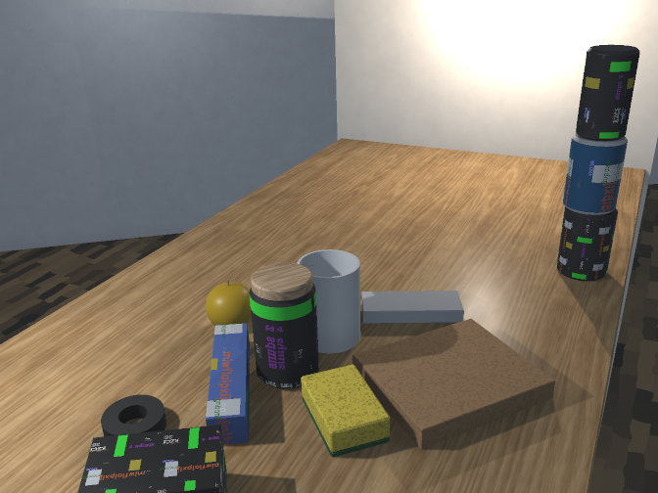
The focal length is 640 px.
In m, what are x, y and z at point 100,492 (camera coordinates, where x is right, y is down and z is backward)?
(-0.198, 0.214, -0.547)

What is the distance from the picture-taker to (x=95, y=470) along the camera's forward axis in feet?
1.869

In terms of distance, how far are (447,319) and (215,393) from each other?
353 mm

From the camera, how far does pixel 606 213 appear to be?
95.3 cm

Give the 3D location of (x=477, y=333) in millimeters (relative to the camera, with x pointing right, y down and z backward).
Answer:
(190, 111, -826)

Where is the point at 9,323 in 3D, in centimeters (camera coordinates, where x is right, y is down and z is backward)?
(-123.0, 29.6, -241.3)

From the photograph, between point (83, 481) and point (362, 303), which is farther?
point (362, 303)

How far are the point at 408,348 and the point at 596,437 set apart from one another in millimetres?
228

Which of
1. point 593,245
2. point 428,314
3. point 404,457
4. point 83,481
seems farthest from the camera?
point 593,245

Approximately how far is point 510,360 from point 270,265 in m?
0.309

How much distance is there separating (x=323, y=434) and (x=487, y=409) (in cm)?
18.0

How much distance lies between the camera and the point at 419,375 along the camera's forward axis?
2.457 ft

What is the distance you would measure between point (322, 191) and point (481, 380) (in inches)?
28.93

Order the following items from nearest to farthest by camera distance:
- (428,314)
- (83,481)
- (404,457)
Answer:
(83,481) → (404,457) → (428,314)

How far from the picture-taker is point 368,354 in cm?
78.8

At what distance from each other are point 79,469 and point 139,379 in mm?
154

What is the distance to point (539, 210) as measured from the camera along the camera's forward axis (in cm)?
125.7

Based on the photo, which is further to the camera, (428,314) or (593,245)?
(593,245)

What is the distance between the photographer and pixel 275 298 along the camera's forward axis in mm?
716

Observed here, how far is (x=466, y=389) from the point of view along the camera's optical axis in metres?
0.723

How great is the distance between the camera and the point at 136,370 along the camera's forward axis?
81.4 centimetres

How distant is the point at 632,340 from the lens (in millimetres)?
2213
